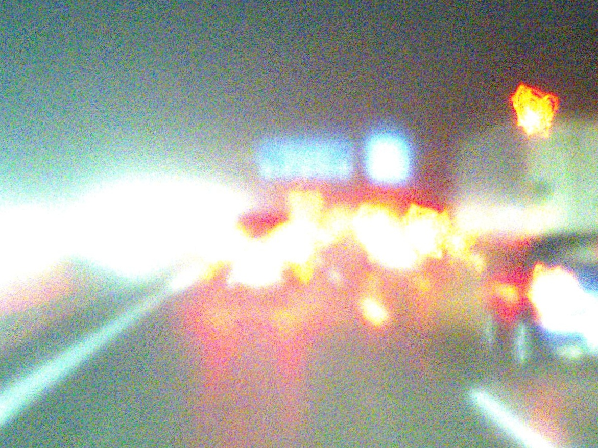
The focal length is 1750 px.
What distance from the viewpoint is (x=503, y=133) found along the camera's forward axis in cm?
4104

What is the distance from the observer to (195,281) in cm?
2928

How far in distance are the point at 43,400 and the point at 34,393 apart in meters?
0.80

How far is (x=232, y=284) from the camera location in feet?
96.9

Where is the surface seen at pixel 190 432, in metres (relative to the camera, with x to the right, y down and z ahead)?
(-0.78, 1.49, 12.52)

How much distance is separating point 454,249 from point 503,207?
26.6ft

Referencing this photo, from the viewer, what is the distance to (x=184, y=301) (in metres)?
29.7

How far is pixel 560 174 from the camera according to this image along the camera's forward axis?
134ft

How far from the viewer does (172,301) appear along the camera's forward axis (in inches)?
1168

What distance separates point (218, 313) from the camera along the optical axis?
29.5 metres

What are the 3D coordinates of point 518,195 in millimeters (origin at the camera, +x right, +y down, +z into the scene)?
(5140, -655, 41102)

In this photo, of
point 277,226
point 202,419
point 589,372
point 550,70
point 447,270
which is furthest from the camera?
point 447,270

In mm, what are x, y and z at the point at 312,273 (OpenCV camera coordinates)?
(235, 827, 29573)

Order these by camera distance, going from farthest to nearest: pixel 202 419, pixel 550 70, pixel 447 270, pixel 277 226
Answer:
1. pixel 447 270
2. pixel 550 70
3. pixel 277 226
4. pixel 202 419

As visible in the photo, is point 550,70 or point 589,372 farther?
point 550,70

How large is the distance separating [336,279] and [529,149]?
1269cm

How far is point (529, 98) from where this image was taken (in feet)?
135

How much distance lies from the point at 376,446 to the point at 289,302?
17775mm

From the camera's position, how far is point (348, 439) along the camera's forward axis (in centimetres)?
1207

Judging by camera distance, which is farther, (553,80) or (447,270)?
(447,270)

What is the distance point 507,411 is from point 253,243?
1561cm

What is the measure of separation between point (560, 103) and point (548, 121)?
498 mm

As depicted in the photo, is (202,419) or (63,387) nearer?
(202,419)
